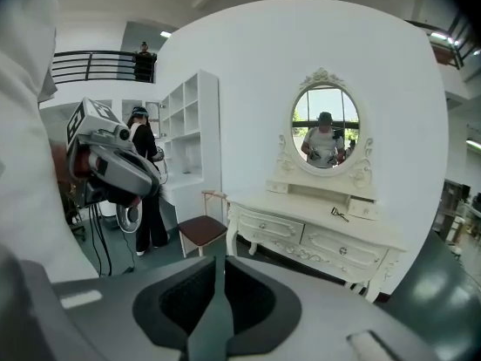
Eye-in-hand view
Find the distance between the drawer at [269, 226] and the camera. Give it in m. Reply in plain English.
Seen from the camera, the drawer at [269, 226] lies at a depth of 0.698 meters.
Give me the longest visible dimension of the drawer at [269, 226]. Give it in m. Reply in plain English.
The longest side of the drawer at [269, 226] is approximately 0.377 meters.
